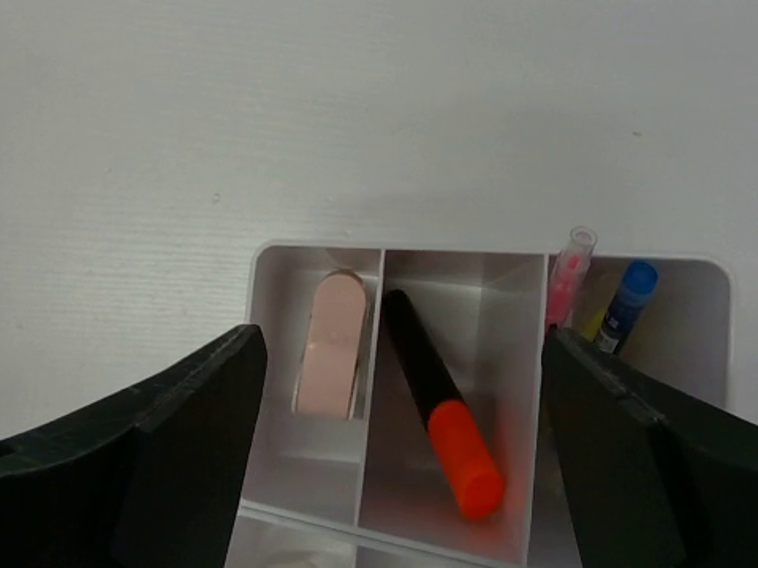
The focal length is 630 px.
Query: Relative position in the image: is the pink eraser right or left of the blue-capped bottle?
Result: left
Query: As the frame is displayed, does the pink eraser sit down or up from the blue-capped bottle?
Result: down
Query: Could you work out how the blue-capped bottle at 638,280 must move to reach the pink pen at 575,257, in terms of the camera's left/right, up/down and forward/back? Measure in millimetres. A rough figure will do.
Result: 20 left, 7 up and 5 back
Query: For grasp planning: is the width of the pink eraser more than 40 millimeters? (yes/no)
Result: no
